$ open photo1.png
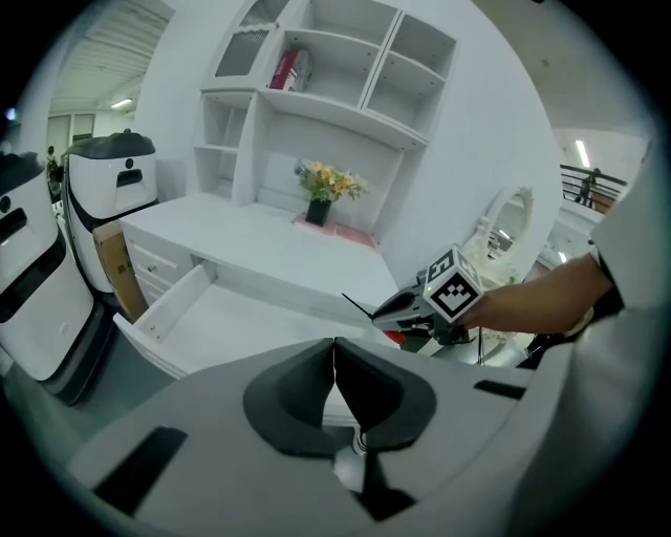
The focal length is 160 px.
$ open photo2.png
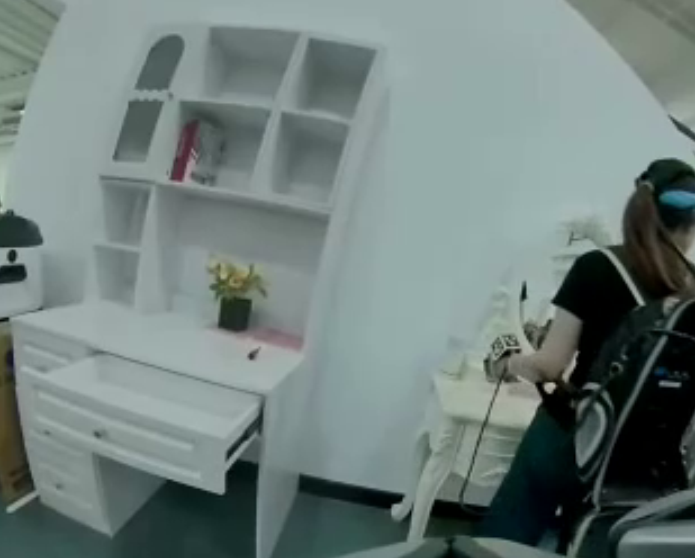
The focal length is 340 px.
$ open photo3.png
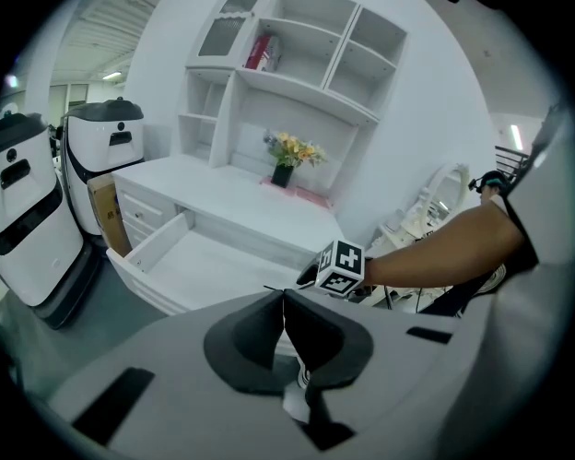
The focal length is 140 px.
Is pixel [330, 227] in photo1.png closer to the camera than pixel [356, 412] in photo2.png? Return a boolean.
true
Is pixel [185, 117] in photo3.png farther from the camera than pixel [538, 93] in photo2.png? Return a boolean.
false
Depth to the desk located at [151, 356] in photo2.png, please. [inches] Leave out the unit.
38.5
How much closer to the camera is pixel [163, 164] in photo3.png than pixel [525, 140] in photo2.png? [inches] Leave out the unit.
34.9
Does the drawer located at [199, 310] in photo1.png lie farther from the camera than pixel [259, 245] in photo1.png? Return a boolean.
false
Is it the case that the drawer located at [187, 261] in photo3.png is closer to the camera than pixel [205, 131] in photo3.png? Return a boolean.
true
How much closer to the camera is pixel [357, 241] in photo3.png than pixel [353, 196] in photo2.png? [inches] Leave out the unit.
13.9
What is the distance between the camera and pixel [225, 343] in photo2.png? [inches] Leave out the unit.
49.5
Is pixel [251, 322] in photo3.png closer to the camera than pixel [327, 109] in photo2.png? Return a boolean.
true
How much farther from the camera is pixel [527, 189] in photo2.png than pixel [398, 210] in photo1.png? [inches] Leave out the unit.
29.4
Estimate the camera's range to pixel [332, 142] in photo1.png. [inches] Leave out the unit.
27.3
